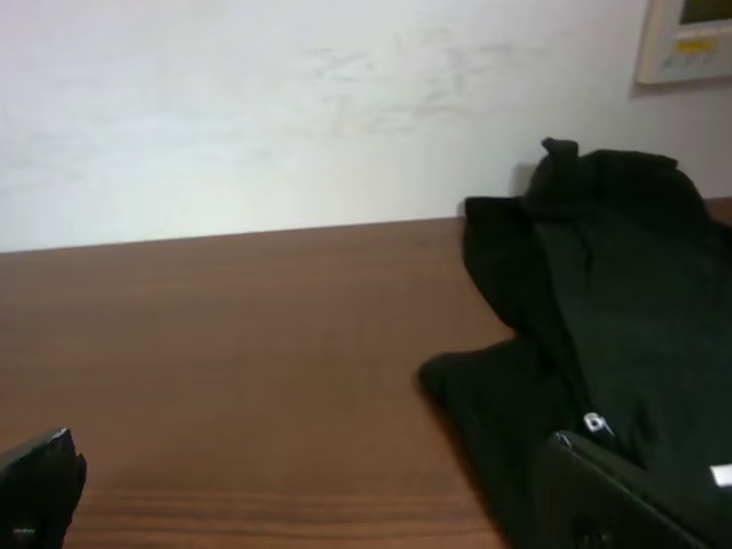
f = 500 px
Measured along the approach axis, the fingertips are short of the dark cloth located at (642, 296) by 27.3 cm.
The left/right displacement of the dark cloth located at (642, 296) relative to the tool tip is 26.0 cm to the right.
